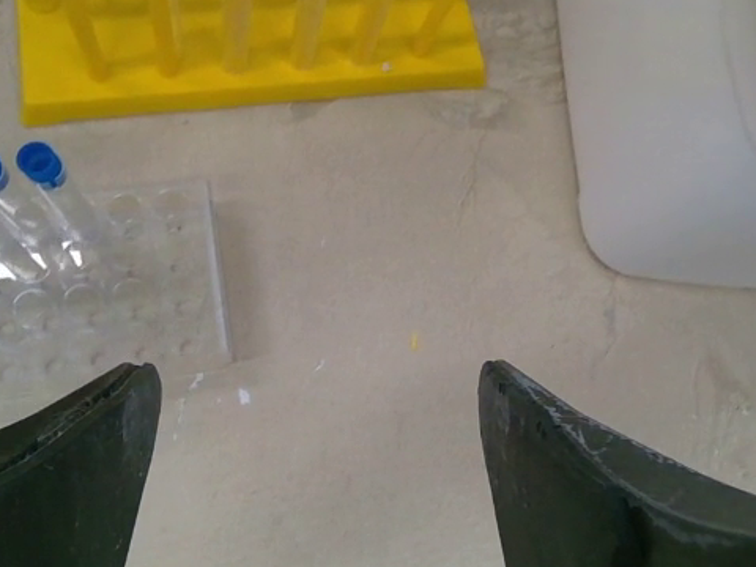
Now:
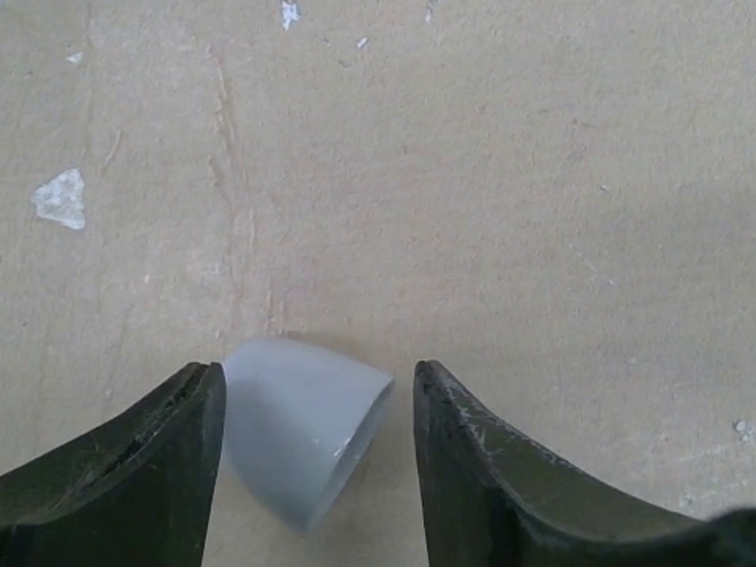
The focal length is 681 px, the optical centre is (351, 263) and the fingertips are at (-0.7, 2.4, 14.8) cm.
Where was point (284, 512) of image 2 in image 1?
out of view
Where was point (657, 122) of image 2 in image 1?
[326, 491]
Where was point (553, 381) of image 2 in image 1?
out of view
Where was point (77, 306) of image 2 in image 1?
out of view
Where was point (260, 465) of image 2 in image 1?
out of view
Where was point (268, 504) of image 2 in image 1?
out of view
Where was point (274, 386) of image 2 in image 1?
out of view
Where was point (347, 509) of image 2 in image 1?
out of view
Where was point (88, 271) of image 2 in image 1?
out of view
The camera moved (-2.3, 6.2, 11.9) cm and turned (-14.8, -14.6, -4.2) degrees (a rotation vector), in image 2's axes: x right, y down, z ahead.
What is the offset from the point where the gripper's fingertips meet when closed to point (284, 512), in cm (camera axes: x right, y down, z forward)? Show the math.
In image 1: out of view, so can't triangulate
Depth ≈ 16.7 cm
Right of the camera = (x - centre x) * depth / focal length = (284 - 351) * 16.7 / 681 = -1.6 cm
Down from the camera = (y - centre y) * depth / focal length = (512 - 263) * 16.7 / 681 = 6.1 cm
From the fingertips = (right, down, depth) - fingertips = (-1.6, 6.1, 16.7) - (-0.7, 2.4, 14.8) = (-0.9, 3.7, 1.9) cm
Would the fingertips close on that exact spot? no
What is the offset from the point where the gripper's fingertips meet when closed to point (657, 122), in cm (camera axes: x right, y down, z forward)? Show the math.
In image 1: (326, 491)
Lens distortion: small
With the camera's turn undone = (326, 491) rotated by (14.8, 14.6, 4.2) degrees = (490, 313)
Parallax in y = 313 - 122 = 191 px
Pixels from centre = 313 - 263 = 50 px
Depth = (focal length * move down - pixels from centre * move ahead) / parallax = (681 * 6.2 - 50 * 11.9) / 191 = (4222.2 - 595) / 191 = 3627.2 / 191 = 19.0 cm
Right of the camera = (x - centre x) * depth / focal length = (657 - 351) * 19.0 / 681 = 8.5 cm
Down from the camera = (y - centre y) * depth / focal length = (122 - 263) * 19.0 / 681 = -3.9 cm
From the fingertips = (right, down, depth) - fingertips = (8.5, -3.9, 19.0) - (-0.7, 2.4, 14.8) = (9.2, -6.3, 4.2) cm
Would the fingertips close on that exact spot? no
